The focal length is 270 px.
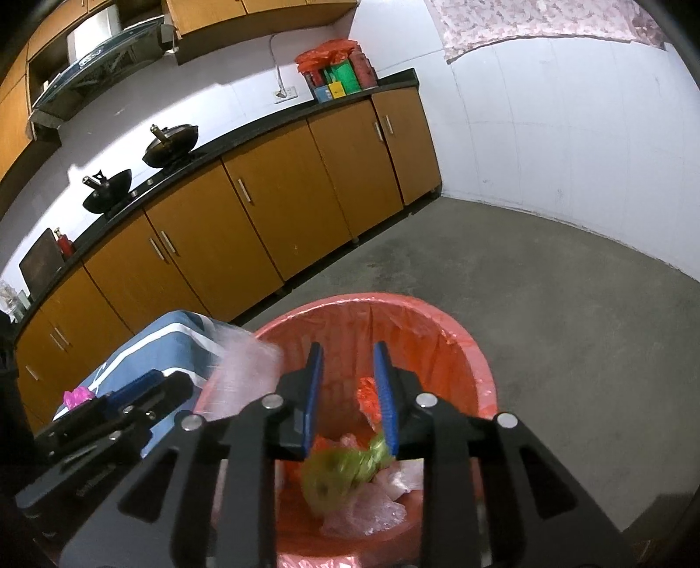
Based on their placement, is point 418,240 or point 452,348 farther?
point 418,240

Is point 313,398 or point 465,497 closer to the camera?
point 465,497

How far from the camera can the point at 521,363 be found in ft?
2.007

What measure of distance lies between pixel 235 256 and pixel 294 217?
312mm

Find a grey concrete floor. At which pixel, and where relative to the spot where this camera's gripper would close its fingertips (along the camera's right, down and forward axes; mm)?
[569,315], offset (710, 59, 517)

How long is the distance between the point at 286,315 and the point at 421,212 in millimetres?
1399

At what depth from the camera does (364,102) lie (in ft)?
3.639

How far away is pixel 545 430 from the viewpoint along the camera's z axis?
43.7cm

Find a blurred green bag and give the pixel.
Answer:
(346, 468)

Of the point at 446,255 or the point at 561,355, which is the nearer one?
the point at 561,355

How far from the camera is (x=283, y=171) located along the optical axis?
106.4 cm

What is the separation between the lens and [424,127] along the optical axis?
1340 millimetres

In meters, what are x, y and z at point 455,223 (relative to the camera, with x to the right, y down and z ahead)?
(0.563, -0.329, 1.311)

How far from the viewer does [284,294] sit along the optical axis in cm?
130.5

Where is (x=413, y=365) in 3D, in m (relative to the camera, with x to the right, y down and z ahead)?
(0.075, 0.092, 0.295)

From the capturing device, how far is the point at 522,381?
572mm

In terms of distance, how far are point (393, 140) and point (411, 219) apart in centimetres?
46.5

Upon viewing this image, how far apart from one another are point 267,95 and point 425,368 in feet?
5.779

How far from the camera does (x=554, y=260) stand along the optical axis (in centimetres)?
85.0
